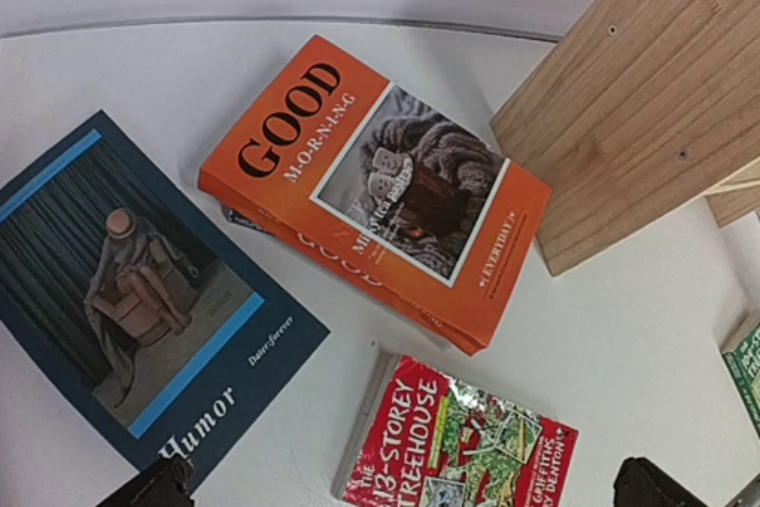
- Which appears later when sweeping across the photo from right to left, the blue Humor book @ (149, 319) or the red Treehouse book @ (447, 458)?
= the blue Humor book
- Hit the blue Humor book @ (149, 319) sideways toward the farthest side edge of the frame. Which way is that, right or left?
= right
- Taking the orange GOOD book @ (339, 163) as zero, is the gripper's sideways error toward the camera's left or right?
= right
